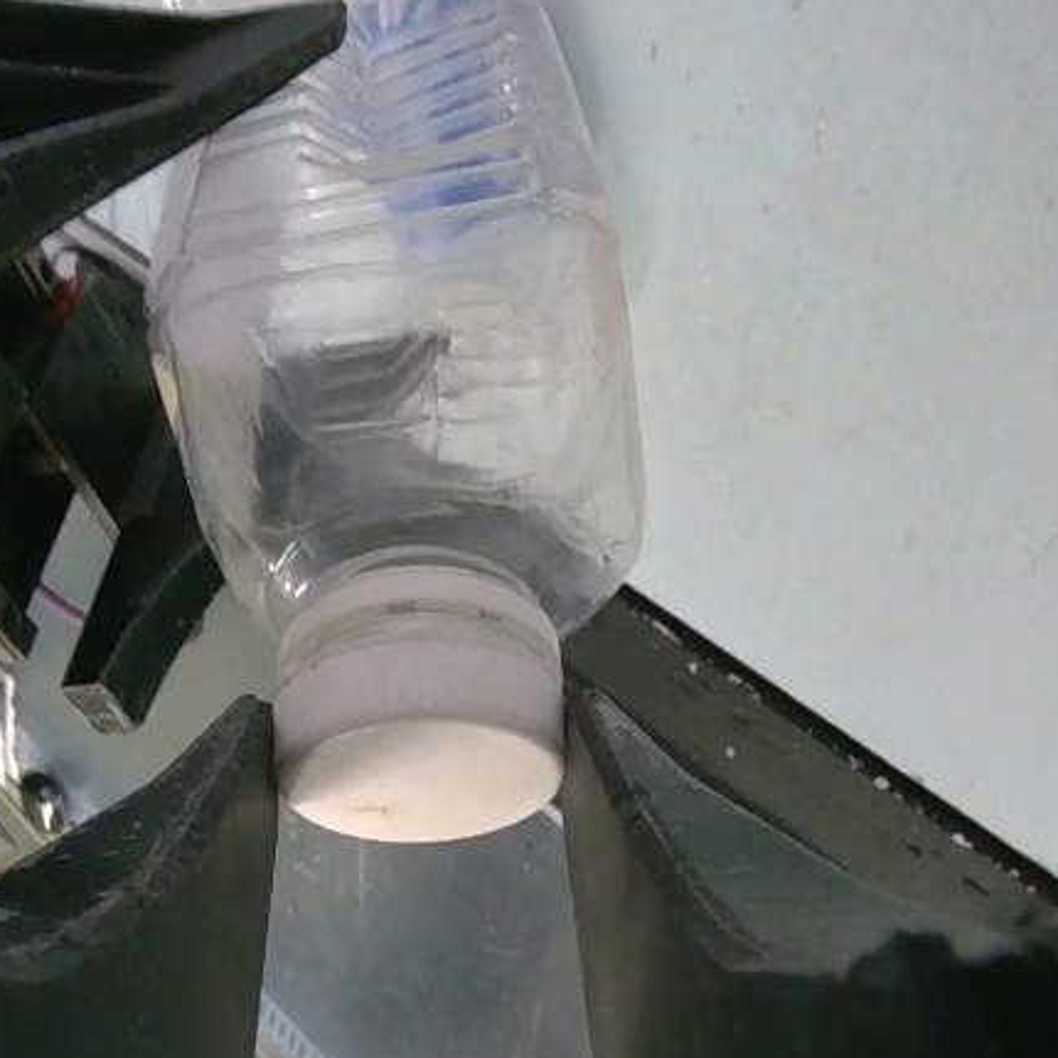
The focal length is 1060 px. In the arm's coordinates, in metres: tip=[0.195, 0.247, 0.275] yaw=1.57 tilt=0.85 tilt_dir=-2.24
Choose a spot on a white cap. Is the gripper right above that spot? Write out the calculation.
White cap: pixel (421, 729)
Spot straight below the gripper: (422, 706)
Gap right in the image ~ 0.009 m
Gap up in the image ~ 0.004 m
Image right, in the arm's axes = (cos(yaw), sin(yaw)) = (cos(1.57), sin(1.57)) = (0.001, 1.000)
Image up, in the arm's axes = (-sin(yaw), cos(yaw)) = (-1.000, 0.001)
Move = gap right * image right + gap up * image up = 0.009 * (0.001, 1.000) + 0.004 * (-1.000, 0.001) = (-0.004, 0.009) m
New position = tip + move = (0.195, 0.247) + (-0.004, 0.009) = (0.191, 0.256) m
Distance to move = sqrt((-0.004)**2 + 0.009**2) = 0.010 m
Lined up (within 0.02 m)? 0.010 < 0.02, so yes
